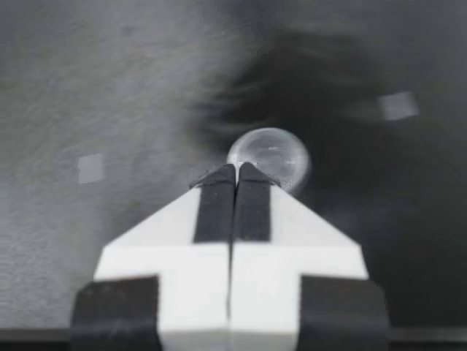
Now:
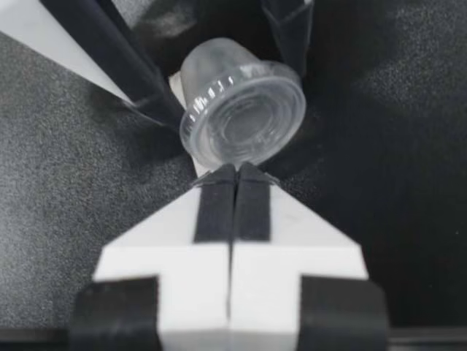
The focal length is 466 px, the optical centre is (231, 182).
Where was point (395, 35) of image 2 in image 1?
[369, 151]
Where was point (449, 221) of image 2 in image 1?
[388, 262]
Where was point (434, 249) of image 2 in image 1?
[377, 277]
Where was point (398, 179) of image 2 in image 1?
[361, 233]
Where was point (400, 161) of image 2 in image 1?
[363, 222]
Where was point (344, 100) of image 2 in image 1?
[335, 183]
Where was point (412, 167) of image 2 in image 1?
[370, 227]
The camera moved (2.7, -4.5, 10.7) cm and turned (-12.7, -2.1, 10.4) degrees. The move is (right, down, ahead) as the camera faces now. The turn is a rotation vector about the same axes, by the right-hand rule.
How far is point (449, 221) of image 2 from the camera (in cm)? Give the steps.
Match in image 1: (388, 262)
Lens distortion: small
Corrected for the turn = (388, 262) rotated by (12.7, 2.1, -10.4) degrees = (409, 127)
Parallax in y = 127 - 221 = -94 px
Pixels from centre = 127 - 182 = -55 px
Depth = (focal length * move down - pixels from centre * move ahead) / parallax = (466 * (-4.5) - (-55) * 10.7) / (-94) = (-2097 - (-588.5)) / (-94) = -1508.5 / (-94) = 16.0 cm
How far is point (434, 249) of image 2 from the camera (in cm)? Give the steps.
Match in image 1: (377, 277)
Lens distortion: small
Corrected for the turn = (377, 277) rotated by (12.7, 2.1, -10.4) degrees = (399, 144)
Parallax in y = 144 - 249 = -105 px
Pixels from centre = 144 - 182 = -38 px
Depth = (focal length * move down - pixels from centre * move ahead) / parallax = (466 * (-4.5) - (-38) * 10.7) / (-105) = (-2097 - (-406.6)) / (-105) = -1690.4 / (-105) = 16.1 cm
